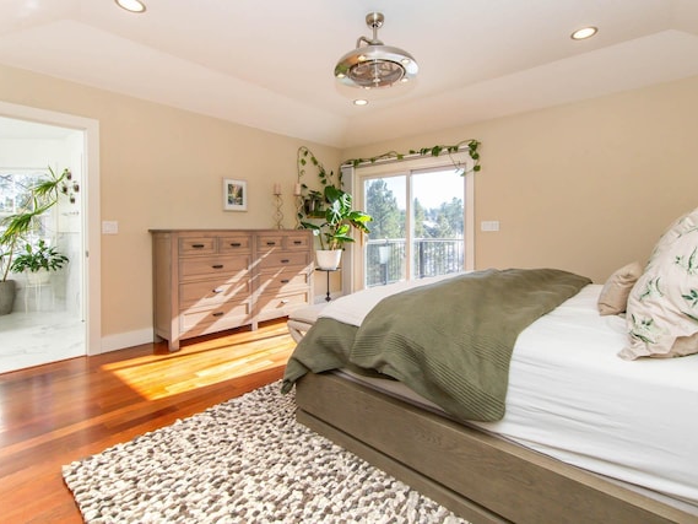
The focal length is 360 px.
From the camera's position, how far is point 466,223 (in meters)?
4.12

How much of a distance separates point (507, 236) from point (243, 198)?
3.00 m

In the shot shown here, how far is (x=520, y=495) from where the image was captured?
3.76 feet

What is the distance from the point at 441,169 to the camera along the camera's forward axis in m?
4.42

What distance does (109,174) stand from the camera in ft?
10.9

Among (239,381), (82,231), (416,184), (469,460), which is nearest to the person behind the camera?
(469,460)

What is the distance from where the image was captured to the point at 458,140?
413cm

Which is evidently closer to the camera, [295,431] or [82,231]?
[295,431]

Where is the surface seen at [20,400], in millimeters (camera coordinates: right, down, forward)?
(-2073, 877, 2399)

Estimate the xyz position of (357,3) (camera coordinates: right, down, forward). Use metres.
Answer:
(0.06, -1.65, 2.32)

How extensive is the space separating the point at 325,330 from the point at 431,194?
128 inches

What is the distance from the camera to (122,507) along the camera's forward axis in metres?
1.42

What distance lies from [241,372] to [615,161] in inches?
144

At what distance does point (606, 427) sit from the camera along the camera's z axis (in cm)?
101

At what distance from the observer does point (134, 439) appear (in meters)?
1.89

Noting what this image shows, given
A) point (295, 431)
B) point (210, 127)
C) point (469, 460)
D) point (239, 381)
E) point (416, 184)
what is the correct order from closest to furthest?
point (469, 460), point (295, 431), point (239, 381), point (210, 127), point (416, 184)

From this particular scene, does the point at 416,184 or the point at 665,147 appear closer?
the point at 665,147

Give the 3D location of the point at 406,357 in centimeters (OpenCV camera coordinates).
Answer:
(22, 36, 134)

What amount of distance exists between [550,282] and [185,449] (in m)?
2.22

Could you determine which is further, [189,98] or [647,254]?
[189,98]

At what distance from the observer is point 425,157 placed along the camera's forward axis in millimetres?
4421

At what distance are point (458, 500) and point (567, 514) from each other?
379mm

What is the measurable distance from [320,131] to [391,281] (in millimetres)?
2253
